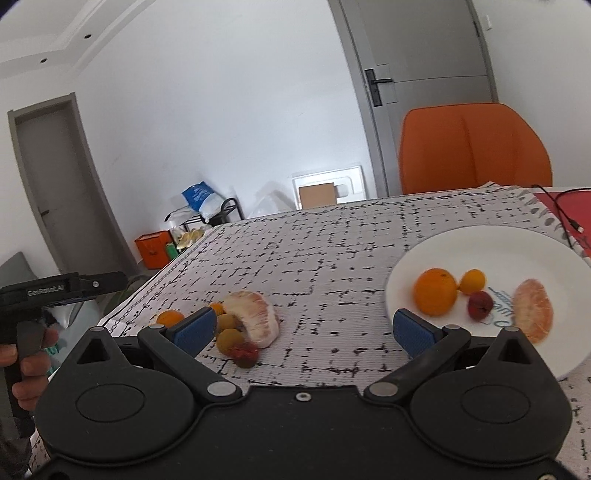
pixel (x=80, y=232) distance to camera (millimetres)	1914
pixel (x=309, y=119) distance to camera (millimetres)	1602
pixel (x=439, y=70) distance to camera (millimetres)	1223
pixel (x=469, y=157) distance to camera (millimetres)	645
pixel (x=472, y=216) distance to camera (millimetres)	353
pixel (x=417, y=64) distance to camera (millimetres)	1245
